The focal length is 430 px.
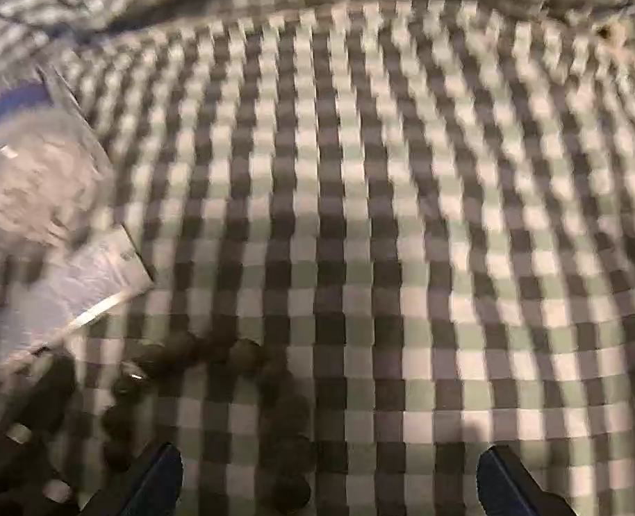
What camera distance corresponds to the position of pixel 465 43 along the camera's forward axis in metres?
0.194

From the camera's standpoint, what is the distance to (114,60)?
23.6cm

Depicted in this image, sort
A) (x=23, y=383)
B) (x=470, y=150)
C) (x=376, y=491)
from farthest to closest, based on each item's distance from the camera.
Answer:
(x=470, y=150) > (x=23, y=383) > (x=376, y=491)

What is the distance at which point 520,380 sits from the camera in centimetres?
12.6

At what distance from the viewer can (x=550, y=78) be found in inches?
6.84

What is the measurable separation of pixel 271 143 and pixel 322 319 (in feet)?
0.281

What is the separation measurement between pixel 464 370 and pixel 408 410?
0.076 feet

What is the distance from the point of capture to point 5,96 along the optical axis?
0.481ft

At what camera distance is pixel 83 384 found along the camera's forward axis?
13.6 cm

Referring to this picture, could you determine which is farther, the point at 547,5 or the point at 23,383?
the point at 547,5

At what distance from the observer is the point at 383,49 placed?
0.215 m

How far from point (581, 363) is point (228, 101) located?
19.3cm

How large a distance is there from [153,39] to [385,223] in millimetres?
207

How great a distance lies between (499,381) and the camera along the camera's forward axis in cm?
12.7

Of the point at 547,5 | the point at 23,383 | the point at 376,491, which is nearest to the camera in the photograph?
the point at 376,491

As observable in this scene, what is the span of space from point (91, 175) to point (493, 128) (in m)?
0.179

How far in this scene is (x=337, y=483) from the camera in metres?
0.115

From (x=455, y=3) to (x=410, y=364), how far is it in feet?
0.687

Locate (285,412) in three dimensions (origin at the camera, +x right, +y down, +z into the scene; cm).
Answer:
(-1.0, 4.8, 12.7)

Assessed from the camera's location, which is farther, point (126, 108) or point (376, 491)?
point (126, 108)

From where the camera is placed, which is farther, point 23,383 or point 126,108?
point 126,108

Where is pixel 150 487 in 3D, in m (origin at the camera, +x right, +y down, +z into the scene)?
(-0.040, 0.052, 0.085)

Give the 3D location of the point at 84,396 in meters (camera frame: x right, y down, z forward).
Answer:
(-0.086, 0.047, 0.134)
